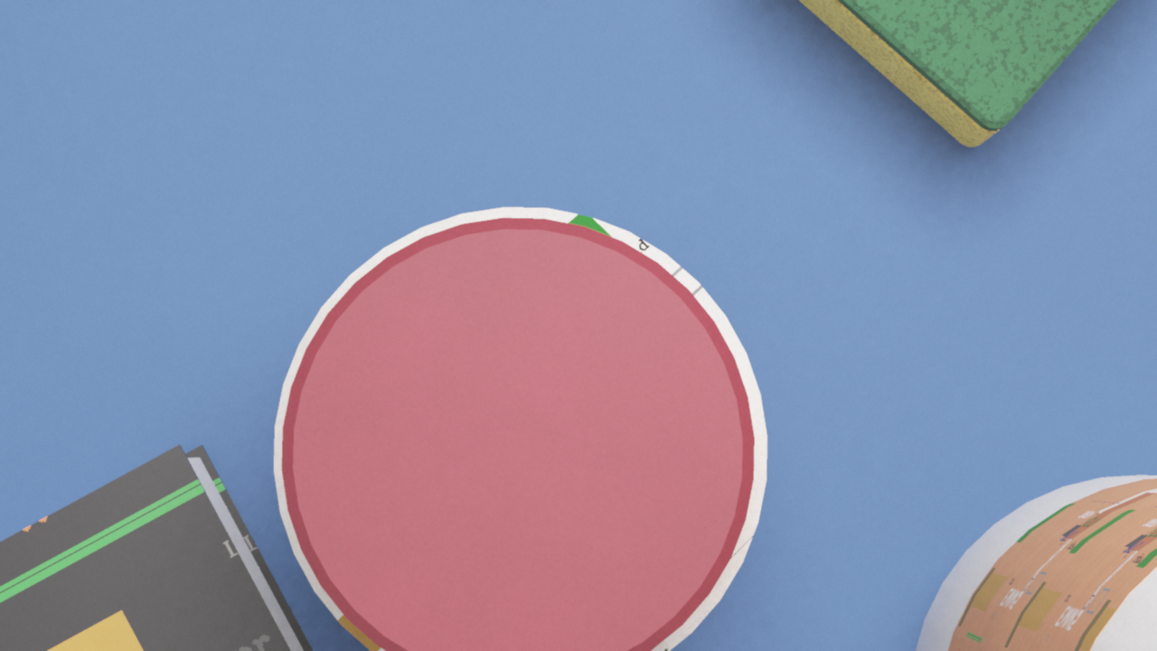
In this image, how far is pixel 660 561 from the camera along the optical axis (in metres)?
0.42

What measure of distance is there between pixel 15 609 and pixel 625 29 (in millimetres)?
161

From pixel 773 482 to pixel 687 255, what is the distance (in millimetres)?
47

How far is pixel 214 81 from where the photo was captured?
0.53 m

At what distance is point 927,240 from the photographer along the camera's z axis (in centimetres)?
52.6

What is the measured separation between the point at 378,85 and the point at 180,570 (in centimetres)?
10.4

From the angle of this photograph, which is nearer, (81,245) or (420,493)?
(420,493)

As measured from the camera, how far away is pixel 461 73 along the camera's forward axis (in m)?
0.53

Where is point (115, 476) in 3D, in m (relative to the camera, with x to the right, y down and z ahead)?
(-0.090, 0.029, 0.524)

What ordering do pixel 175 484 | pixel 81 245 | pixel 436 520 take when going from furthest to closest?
1. pixel 81 245
2. pixel 175 484
3. pixel 436 520

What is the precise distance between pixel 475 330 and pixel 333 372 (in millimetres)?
23

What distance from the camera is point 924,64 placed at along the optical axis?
1.623ft

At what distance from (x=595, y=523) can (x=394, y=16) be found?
14.6 centimetres

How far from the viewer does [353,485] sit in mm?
422

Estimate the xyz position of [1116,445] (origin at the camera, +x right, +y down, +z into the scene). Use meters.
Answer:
(0.105, 0.023, 0.525)

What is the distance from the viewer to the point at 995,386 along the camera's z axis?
0.53m

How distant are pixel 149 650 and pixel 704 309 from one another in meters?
0.13

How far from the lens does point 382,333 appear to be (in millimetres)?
423

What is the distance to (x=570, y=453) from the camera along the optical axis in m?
0.42

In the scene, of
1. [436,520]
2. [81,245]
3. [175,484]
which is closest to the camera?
[436,520]

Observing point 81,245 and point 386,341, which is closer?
point 386,341

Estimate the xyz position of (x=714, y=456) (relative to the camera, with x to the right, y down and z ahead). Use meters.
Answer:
(0.021, 0.020, 0.422)

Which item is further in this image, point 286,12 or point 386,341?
point 286,12
